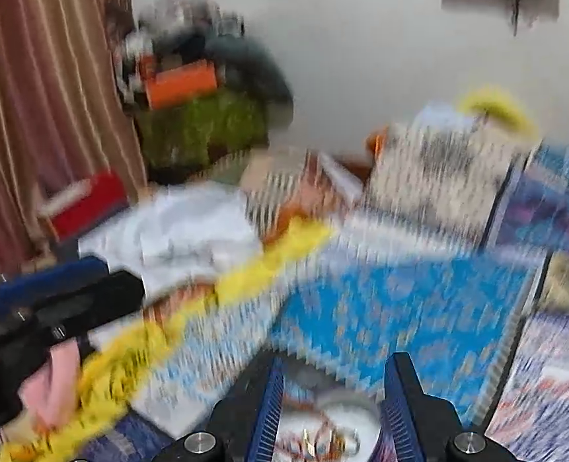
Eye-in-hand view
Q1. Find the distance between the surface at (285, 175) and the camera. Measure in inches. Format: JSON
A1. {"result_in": 44.8}

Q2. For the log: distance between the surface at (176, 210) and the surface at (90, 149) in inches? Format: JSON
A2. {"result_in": 38.8}

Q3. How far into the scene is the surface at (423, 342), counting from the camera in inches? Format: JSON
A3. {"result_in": 13.5}

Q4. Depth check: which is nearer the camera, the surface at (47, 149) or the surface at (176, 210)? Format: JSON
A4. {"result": "surface at (176, 210)"}

